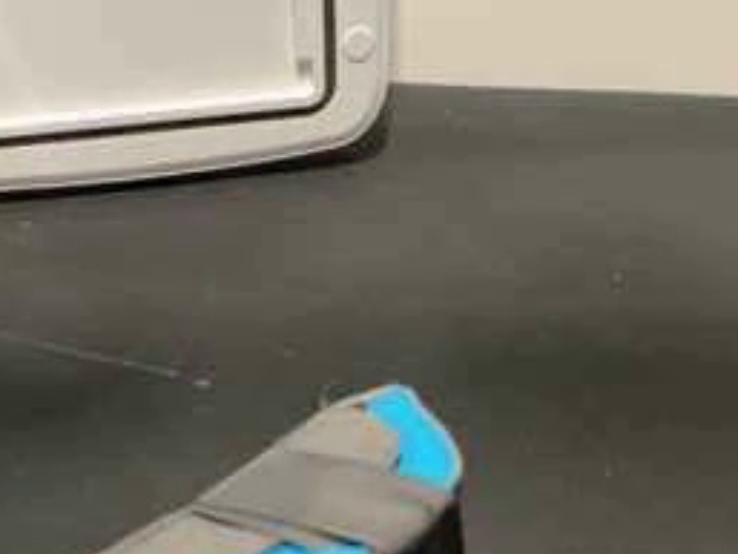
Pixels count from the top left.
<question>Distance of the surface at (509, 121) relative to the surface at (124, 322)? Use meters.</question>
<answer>Approx. 0.279m</answer>
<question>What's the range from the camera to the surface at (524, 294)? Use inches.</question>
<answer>Approx. 19.3in</answer>
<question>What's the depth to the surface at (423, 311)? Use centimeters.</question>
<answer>Approx. 47.6cm</answer>
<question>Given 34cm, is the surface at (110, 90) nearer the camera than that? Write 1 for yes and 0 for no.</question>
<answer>0</answer>
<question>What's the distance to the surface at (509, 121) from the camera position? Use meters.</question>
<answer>Approx. 0.675m</answer>
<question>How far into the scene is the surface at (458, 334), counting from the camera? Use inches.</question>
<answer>Approx. 18.1in</answer>
